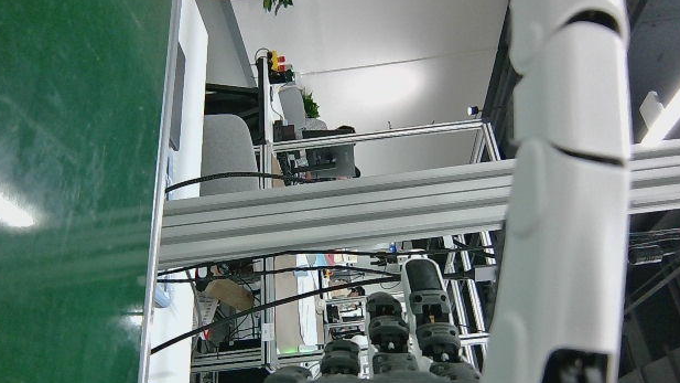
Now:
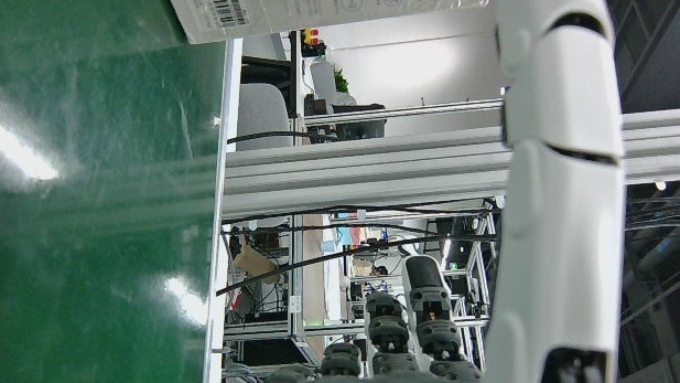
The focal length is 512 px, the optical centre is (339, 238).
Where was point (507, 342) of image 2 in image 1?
on the gripper
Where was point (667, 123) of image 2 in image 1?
hidden
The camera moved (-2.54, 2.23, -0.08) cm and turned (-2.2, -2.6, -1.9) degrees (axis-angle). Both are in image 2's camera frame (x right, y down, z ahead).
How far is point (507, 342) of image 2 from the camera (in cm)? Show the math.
Same point in image 1: it moves with the camera, so can't triangulate
Depth by eye ≈ 7.2 cm
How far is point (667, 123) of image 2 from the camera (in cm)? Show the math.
Same point in image 1: hidden, so can't triangulate
Depth by eye ≈ 48.1 cm
